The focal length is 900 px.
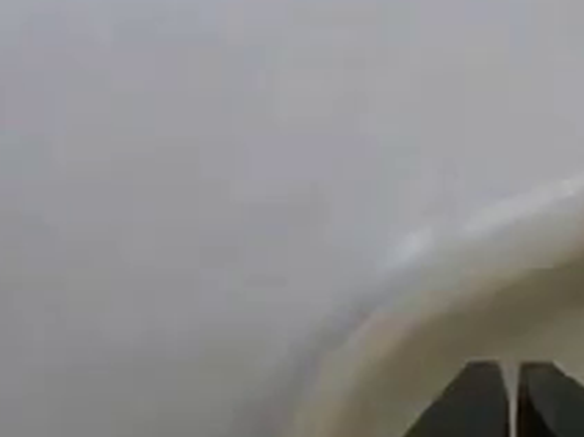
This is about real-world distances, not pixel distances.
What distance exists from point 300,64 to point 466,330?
0.325 feet

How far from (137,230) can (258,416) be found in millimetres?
65

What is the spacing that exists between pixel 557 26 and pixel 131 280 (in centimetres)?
16.3

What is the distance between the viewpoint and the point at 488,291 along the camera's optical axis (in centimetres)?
25.4

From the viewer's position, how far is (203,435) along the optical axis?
0.259 metres

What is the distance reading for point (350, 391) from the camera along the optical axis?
24.4 cm

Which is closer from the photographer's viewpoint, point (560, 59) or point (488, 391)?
point (488, 391)

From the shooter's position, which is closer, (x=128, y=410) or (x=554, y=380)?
(x=554, y=380)

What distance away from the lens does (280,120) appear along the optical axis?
28.3 centimetres

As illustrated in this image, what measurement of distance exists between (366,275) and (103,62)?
10.2 cm

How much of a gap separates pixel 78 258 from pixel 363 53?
10.8 cm

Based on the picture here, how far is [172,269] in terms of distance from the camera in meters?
0.270

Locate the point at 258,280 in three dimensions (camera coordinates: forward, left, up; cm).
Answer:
(27.1, 0.9, -1.9)

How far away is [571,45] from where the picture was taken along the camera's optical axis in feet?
0.977

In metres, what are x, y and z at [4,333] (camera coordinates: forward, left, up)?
(0.262, 0.078, -0.032)

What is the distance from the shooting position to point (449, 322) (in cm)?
25.1

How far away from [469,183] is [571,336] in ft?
0.190

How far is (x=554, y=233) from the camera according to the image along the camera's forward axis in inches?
10.40

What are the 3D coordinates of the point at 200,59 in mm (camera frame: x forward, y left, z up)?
(285, 27, 49)

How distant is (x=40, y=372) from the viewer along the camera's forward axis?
10.25 inches

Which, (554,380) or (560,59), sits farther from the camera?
(560,59)
